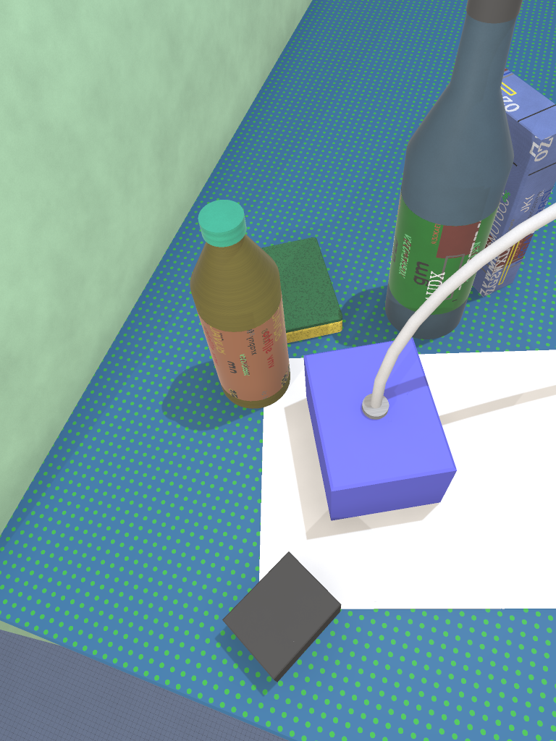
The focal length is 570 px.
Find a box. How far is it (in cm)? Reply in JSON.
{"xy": [282, 616], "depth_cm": 40.1}
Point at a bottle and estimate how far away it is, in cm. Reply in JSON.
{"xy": [240, 308], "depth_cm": 40.2}
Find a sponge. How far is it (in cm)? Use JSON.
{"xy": [305, 290], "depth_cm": 56.5}
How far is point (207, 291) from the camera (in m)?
0.401
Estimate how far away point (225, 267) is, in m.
0.385
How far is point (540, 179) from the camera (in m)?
0.457
